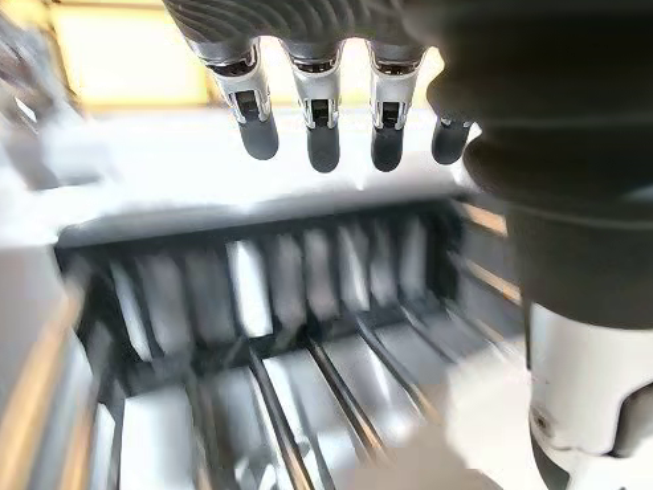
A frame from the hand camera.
Q: Is point x=266, y=145 set back farther from the camera than point x=355, y=5? Return a boolean.
A: true
Q: How far apart, point to point, are point x=582, y=370 and point x=648, y=452?
A: ~15.8 cm
Q: Distance between point x=266, y=145 and point x=321, y=99 please
A: ~3.2 cm
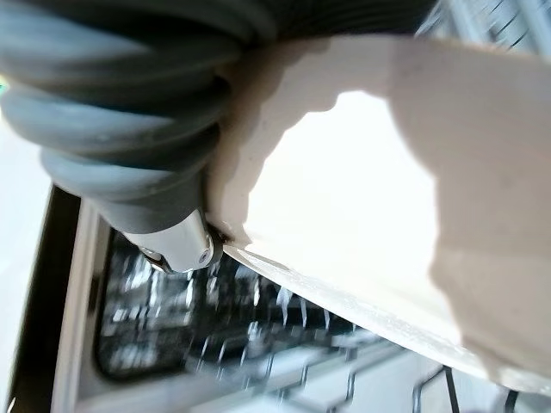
Q: How far apart, point to point, are point x=74, y=191 and point x=357, y=206?
A: ~7.1 cm
Q: Distance between point x=394, y=65 and point x=401, y=190 please
A: ~2.6 cm
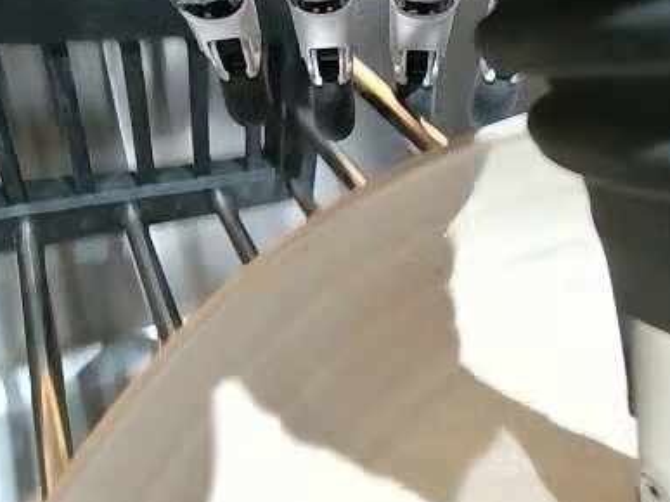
Q: How far apart, point to point, are point x=580, y=101 and point x=599, y=63?
A: ~0.5 cm
Q: Distance between point x=231, y=419 and point x=565, y=19 please
A: ~6.3 cm
